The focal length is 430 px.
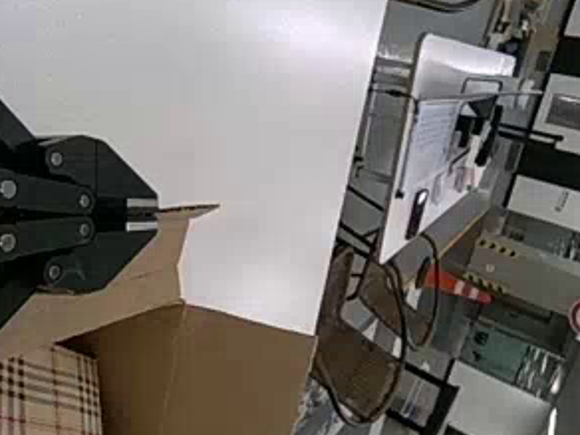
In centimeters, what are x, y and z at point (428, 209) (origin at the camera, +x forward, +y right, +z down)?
(137.7, 45.5, -2.6)

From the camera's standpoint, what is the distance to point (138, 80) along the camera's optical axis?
0.29 metres

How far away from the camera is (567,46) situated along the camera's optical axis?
8223mm

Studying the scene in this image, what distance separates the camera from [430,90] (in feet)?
3.45

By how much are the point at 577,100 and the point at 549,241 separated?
121.38 inches

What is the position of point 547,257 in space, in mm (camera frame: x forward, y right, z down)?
(7203, 4564, 707)

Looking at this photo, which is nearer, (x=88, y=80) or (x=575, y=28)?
(x=88, y=80)

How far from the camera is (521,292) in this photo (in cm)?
730.9

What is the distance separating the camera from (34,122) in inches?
9.98

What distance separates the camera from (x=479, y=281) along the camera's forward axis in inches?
303.65

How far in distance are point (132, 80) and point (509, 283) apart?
27.231 ft

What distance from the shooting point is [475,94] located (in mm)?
1234

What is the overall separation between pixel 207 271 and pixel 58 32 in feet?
0.76

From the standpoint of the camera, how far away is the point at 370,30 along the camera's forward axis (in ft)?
1.63

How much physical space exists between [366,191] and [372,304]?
0.93 meters

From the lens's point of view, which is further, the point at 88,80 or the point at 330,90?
the point at 330,90

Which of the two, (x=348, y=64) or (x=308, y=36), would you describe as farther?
(x=348, y=64)

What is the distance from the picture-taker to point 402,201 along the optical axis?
1141 mm

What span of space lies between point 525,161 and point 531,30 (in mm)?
5225

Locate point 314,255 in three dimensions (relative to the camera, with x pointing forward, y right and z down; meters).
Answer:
(0.572, 0.034, 0.050)

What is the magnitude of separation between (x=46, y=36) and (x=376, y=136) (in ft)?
8.91

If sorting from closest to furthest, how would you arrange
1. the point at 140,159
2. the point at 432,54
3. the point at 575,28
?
1. the point at 140,159
2. the point at 432,54
3. the point at 575,28

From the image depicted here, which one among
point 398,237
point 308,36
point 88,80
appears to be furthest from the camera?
point 398,237
